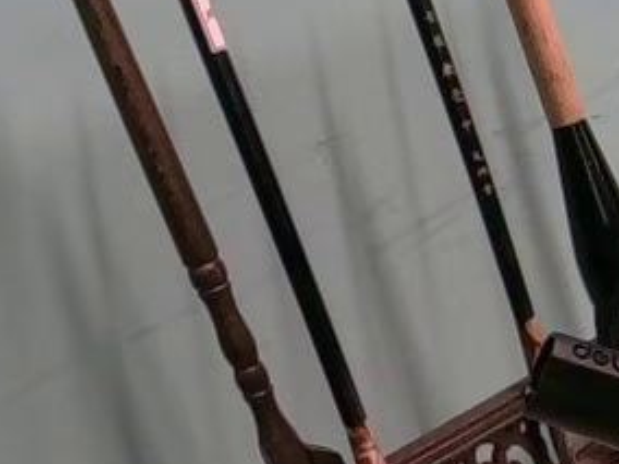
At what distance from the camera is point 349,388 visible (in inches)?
11.38

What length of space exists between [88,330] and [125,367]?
0.081 feet

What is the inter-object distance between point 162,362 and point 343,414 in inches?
5.14

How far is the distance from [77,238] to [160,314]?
52 mm

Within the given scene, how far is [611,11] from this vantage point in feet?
1.553

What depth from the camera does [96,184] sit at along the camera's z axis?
371 mm

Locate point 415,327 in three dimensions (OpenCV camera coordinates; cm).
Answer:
(5.3, 4.9, 44.2)

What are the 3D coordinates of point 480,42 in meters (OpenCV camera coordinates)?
(0.083, -0.092, 0.443)

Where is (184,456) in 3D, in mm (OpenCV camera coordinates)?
(-60, 107, 399)

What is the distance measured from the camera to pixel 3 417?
1.188 feet

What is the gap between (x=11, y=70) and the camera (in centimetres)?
35.1

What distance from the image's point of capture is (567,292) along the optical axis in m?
0.478

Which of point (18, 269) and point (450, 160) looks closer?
point (18, 269)

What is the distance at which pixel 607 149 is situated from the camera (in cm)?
48.1

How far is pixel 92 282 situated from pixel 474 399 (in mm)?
213

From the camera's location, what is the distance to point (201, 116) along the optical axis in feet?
1.270

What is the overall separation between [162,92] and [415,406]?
0.204 metres

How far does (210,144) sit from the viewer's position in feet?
1.281

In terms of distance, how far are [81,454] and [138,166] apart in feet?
0.437
